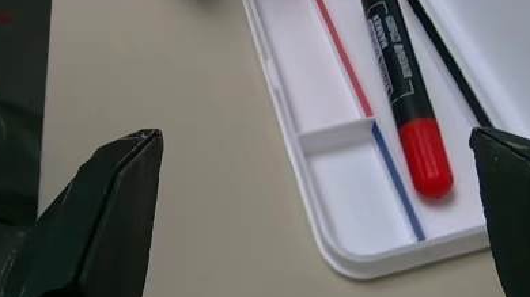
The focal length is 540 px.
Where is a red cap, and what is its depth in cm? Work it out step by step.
Location: (417, 134)
Edges: (415, 120), (438, 197)
Apparent size = √((438 - 415)² + (197 - 120)²) = 80 px
True size ≈ 3.4 cm
Distance from the camera = focal length × true size / apparent size = 540 × 3.4 / 80 = 22.9 cm
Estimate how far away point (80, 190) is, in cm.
9.0
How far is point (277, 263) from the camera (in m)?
0.21
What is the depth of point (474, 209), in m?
0.21
